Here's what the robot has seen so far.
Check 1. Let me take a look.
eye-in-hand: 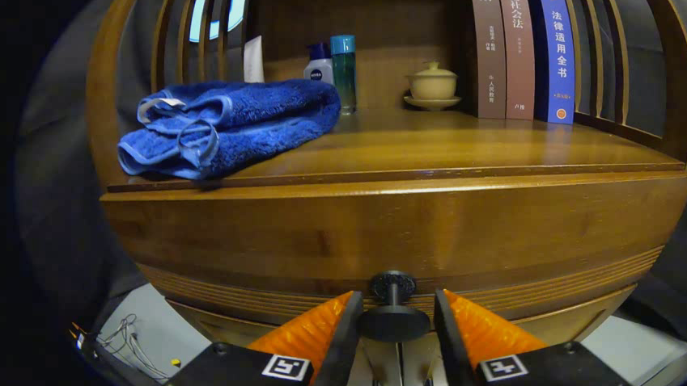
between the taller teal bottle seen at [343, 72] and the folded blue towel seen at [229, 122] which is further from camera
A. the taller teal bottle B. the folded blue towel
A
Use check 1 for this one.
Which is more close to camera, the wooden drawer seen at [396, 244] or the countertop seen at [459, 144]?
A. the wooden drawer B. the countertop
A
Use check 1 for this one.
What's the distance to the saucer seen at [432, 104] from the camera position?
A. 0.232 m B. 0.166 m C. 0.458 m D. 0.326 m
D
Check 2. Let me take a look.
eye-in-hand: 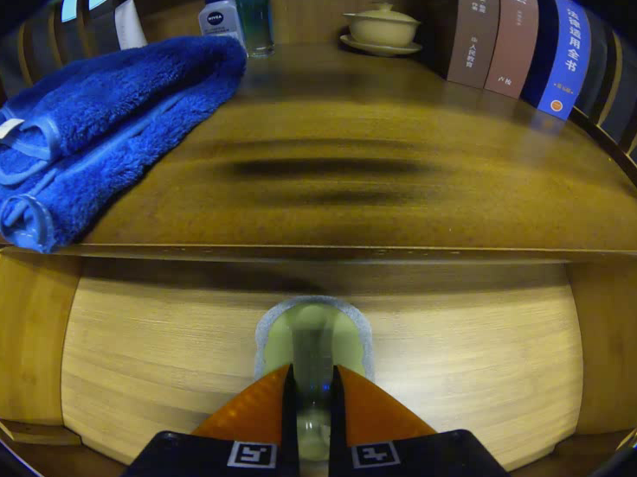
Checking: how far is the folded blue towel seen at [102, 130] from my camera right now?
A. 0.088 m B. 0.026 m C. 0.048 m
A
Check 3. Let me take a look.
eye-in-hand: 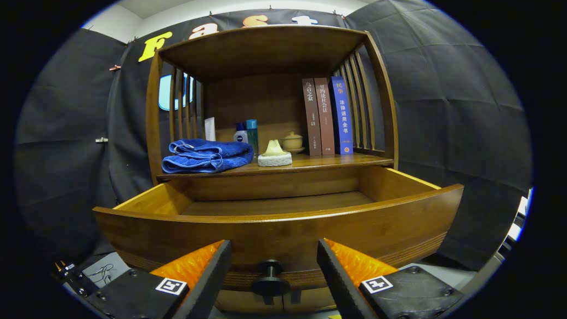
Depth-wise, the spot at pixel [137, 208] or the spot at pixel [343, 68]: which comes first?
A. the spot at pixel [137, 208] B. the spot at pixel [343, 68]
A
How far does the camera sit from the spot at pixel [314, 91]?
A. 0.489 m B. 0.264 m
A
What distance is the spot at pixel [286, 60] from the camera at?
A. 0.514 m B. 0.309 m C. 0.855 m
A
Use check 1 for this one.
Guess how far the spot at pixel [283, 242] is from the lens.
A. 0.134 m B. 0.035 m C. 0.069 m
A
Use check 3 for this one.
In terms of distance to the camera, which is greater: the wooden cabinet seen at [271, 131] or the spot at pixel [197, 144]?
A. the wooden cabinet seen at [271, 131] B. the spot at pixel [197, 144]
A
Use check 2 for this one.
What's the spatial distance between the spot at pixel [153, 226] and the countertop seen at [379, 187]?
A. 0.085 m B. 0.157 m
A
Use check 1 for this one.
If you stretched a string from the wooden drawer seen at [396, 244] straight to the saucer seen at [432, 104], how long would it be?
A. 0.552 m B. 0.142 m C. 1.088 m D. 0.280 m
D
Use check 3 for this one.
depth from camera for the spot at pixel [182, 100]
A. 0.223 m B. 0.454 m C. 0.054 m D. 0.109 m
B
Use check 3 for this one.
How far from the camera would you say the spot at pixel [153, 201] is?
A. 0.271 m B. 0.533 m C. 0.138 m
A
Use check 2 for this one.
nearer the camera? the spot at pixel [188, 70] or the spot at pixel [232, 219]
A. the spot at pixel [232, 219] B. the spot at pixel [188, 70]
A
